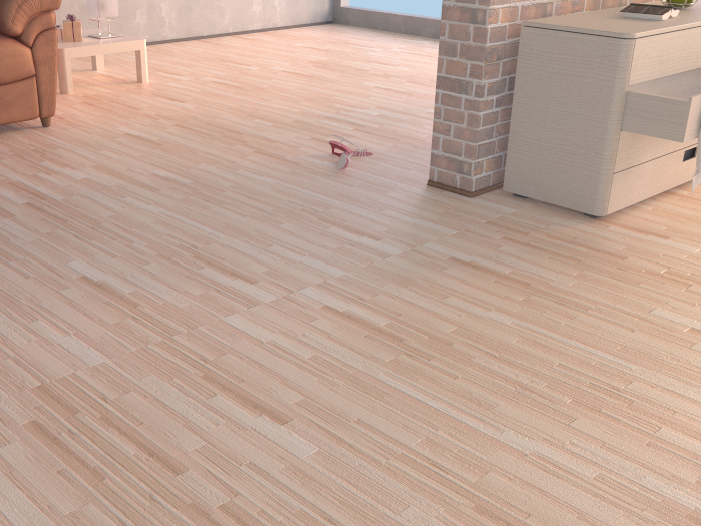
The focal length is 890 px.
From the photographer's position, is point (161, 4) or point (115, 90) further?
point (161, 4)

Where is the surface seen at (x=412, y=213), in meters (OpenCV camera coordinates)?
(0.21, -0.17, 3.09)

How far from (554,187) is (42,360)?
1869mm

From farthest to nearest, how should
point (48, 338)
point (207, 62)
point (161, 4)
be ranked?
point (161, 4) → point (207, 62) → point (48, 338)

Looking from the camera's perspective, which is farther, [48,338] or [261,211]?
[261,211]

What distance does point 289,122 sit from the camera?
427 centimetres

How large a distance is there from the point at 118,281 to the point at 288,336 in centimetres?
59

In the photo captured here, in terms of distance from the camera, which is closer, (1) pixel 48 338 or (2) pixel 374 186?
(1) pixel 48 338

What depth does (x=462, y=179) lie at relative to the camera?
10.8ft

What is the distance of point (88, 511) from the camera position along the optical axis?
60.5 inches

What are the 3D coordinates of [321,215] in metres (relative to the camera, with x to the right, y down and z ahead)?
(-0.10, -0.16, 3.04)

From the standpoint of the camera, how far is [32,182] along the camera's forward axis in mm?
3295

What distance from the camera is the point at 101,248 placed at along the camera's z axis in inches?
106

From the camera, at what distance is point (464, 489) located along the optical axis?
1647 mm

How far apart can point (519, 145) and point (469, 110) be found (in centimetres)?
22

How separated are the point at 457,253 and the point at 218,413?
1137 mm

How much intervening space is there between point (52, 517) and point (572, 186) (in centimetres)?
215

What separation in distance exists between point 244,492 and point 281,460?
4.8 inches

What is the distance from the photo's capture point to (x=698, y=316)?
239cm

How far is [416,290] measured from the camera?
2490 mm

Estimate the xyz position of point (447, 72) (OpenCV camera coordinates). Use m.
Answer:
(0.34, -0.67, 3.21)

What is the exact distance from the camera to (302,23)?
288 inches

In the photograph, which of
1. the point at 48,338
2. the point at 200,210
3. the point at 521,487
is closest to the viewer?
the point at 521,487
